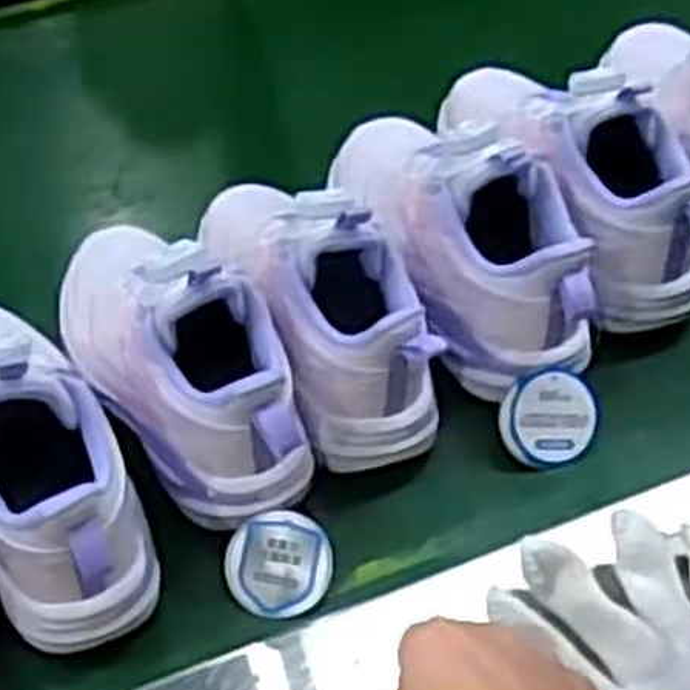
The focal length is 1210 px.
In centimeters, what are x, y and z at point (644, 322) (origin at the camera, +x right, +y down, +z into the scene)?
(16.0, -1.1, 67.6)

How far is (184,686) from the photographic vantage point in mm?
500

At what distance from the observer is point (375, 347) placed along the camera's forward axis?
553mm

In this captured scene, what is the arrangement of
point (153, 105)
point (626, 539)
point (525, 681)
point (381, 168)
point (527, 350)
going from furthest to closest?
point (153, 105) > point (381, 168) > point (527, 350) > point (626, 539) > point (525, 681)

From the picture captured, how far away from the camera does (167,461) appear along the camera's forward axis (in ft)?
1.889

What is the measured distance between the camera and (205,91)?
32.73 inches

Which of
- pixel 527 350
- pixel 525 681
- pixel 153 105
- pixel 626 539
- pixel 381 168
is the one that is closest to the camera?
pixel 525 681

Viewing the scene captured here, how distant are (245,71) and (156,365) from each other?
0.343m

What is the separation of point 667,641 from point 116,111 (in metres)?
0.522

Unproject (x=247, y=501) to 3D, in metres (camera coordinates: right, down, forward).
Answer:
(-0.045, 0.073, 0.559)

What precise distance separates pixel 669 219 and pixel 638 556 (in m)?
0.191

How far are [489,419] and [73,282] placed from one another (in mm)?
228

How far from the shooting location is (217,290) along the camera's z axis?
0.546 metres

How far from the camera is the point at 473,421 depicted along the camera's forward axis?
629mm

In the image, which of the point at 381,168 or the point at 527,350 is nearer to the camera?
the point at 527,350

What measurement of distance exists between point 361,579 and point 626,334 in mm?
220

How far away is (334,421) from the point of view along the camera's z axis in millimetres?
583

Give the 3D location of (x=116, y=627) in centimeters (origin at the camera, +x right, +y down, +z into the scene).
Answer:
(-10.0, 12.4, 51.8)

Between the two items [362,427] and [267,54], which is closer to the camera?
[362,427]

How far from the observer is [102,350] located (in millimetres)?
607

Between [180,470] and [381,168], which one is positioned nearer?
[180,470]

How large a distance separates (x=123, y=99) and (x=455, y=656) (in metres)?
0.538

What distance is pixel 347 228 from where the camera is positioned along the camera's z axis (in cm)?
57.1
